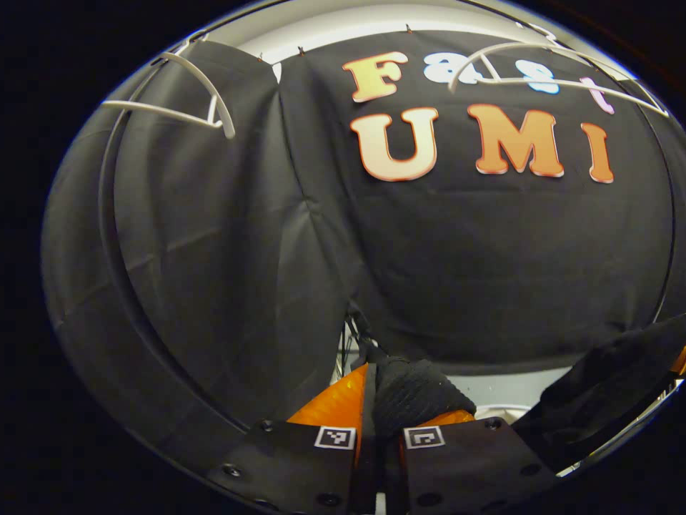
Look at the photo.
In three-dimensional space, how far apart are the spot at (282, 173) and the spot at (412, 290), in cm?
I'd say 73.0cm.
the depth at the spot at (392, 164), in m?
0.730m, roughly.
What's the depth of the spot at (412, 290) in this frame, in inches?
33.8in, roughly.
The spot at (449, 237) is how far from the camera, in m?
0.713m from the camera.
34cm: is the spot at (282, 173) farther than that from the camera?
yes
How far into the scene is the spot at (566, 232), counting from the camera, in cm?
Its depth is about 50.1cm.
